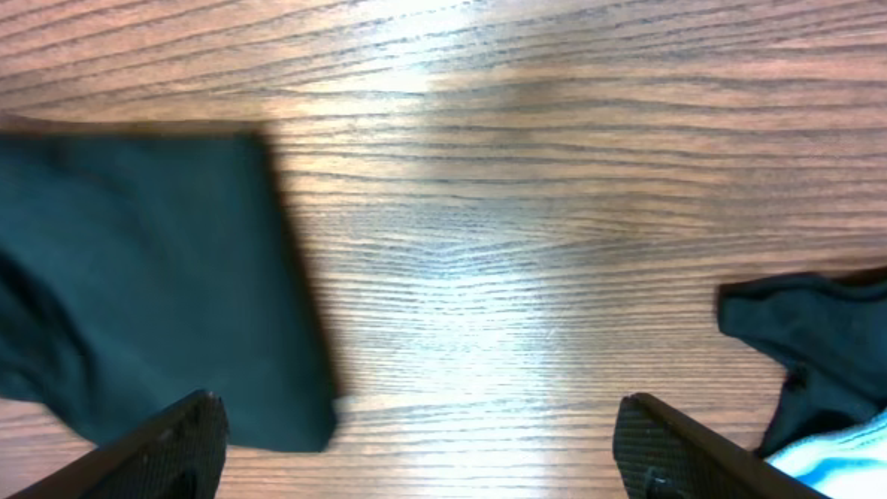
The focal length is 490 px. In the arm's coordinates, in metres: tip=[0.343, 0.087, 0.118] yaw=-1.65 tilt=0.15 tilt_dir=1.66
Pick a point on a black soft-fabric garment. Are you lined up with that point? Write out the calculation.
Black soft-fabric garment: at (820, 323)
Spot straight below the gripper: (464, 193)
Offset right in the image ≈ 0.148 m
Offset up in the image ≈ -0.043 m
Image right, in the arm's axes = (cos(yaw), sin(yaw)) = (cos(-1.65), sin(-1.65)) = (-0.079, -0.997)
Image up, in the arm's axes = (-sin(yaw), cos(yaw)) = (0.997, -0.079)
Move = offset right × image right + offset up × image up = 0.148 × (-0.079, -0.997) + (-0.043) × (0.997, -0.079) = (-0.055, -0.144) m
New position = tip + move = (0.343, 0.087) + (-0.055, -0.144) = (0.288, -0.057) m
Length of the move = √((-0.055)² + (-0.144)²) = 0.154 m
Lined up (within 0.02 m)? 0.154 ≥ 0.02, so no
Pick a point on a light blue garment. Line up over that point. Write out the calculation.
Light blue garment: at (847, 460)
Spot straight below the gripper: (464, 193)
Offset right in the image ≈ 0.181 m
Offset up in the image ≈ -0.115 m
Image right, in the arm's axes = (cos(yaw), sin(yaw)) = (cos(-1.65), sin(-1.65)) = (-0.079, -0.997)
Image up, in the arm's axes = (-sin(yaw), cos(yaw)) = (0.997, -0.079)
Move = offset right × image right + offset up × image up = 0.181 × (-0.079, -0.997) + (-0.115) × (0.997, -0.079) = (-0.129, -0.171) m
New position = tip + move = (0.343, 0.087) + (-0.129, -0.171) = (0.214, -0.084) m
Length of the move = √((-0.129)² + (-0.171)²) = 0.214 m
Lined up already (within 0.02 m)? 0.214 ≥ 0.02, so no
